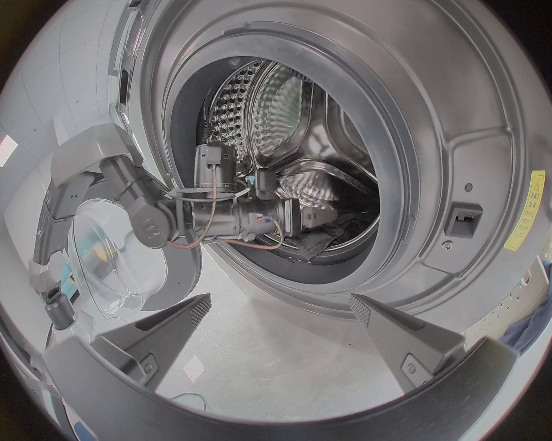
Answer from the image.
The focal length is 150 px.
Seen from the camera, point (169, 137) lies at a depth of 16.0 cm.
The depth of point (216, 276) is 74.9 cm.
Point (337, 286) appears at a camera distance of 15.8 cm.
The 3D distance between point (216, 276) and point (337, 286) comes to 74.7 cm.
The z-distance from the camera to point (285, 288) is 25.5 cm.
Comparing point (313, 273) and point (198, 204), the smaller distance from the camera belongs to point (198, 204).
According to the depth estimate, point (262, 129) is 42.2 cm from the camera.
